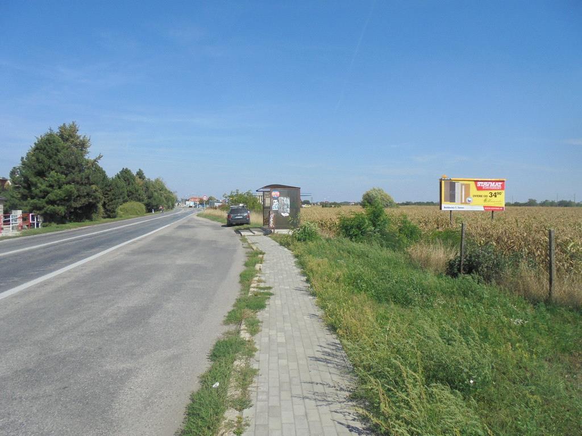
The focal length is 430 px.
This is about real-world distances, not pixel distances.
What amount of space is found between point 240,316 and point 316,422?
348 centimetres

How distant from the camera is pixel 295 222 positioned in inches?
877

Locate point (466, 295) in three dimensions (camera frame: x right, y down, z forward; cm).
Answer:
(321, 142, 788)

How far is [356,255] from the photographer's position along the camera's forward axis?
12.9 m

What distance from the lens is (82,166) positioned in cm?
4419

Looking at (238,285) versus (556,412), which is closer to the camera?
(556,412)

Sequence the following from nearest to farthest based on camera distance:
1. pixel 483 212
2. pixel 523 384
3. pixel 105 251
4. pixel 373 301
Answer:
1. pixel 523 384
2. pixel 373 301
3. pixel 105 251
4. pixel 483 212

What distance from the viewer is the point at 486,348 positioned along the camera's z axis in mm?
4547

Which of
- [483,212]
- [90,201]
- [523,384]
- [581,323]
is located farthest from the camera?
[90,201]

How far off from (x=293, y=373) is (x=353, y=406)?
2.93 ft

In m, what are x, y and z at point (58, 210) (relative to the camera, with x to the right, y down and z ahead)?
(-21.58, -0.71, 40.12)

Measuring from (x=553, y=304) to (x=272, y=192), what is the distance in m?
17.2

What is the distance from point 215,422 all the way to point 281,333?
97.2 inches

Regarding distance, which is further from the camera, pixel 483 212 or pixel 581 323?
pixel 483 212

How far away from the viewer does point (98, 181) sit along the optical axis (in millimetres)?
47031

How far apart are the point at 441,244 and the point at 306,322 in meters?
8.47

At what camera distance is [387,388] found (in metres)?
3.83

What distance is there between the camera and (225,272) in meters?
11.7

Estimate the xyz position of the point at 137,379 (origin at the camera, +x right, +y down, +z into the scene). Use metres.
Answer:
(-1.59, 1.67, 4.47)

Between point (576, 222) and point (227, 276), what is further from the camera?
point (576, 222)

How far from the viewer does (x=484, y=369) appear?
3.86 m

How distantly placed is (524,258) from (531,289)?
2.08 meters

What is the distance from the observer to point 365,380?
406cm
